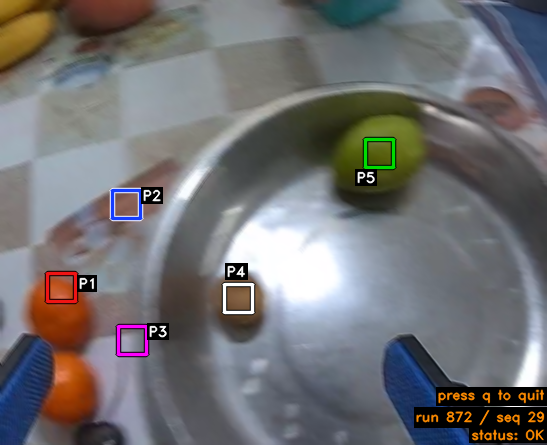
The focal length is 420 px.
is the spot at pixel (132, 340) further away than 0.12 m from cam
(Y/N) Y
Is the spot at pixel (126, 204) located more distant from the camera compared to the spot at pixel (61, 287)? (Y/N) Y
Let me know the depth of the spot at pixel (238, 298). Depth: 0.188 m.
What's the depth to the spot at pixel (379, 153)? It's about 0.206 m away.
